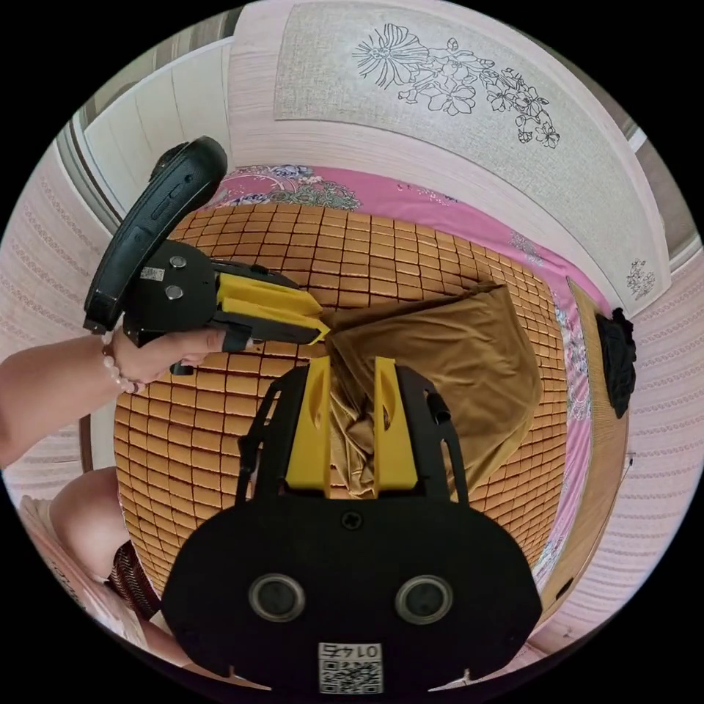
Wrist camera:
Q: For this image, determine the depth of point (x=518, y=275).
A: 13.0 inches
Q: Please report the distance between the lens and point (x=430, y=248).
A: 11.6 inches
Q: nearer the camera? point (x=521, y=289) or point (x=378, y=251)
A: Point (x=378, y=251)
